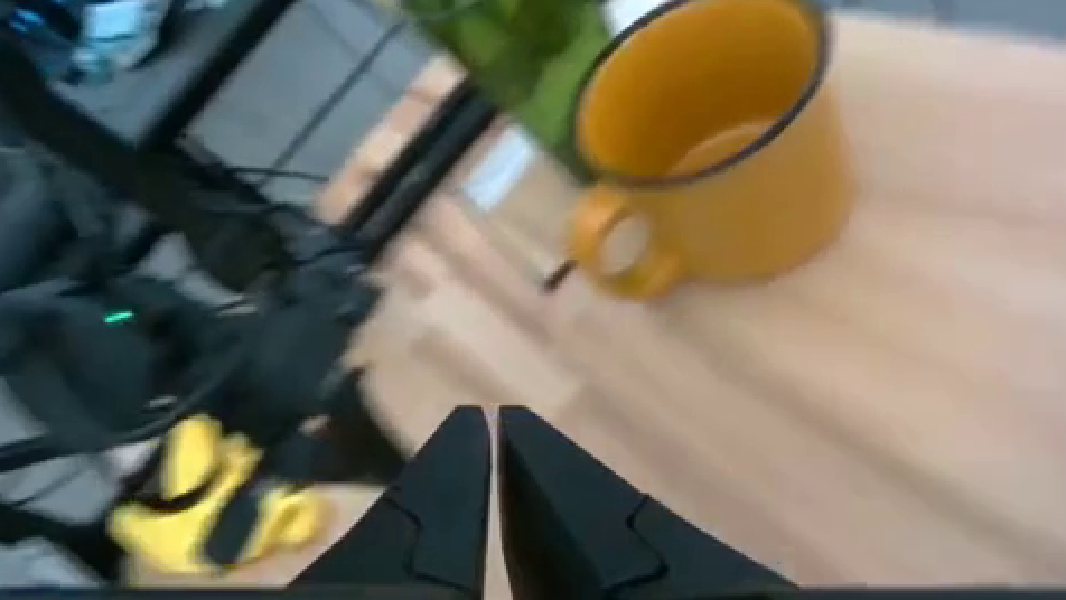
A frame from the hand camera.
Q1. If the mug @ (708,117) must end up exactly halfway across the photo, which way does it travel, left or right?
A1. left

Q2. If you swept your gaze across the photo from one side edge to the other, which edge, right or left, should you start from to reach the mug as early as possible?
A2. right

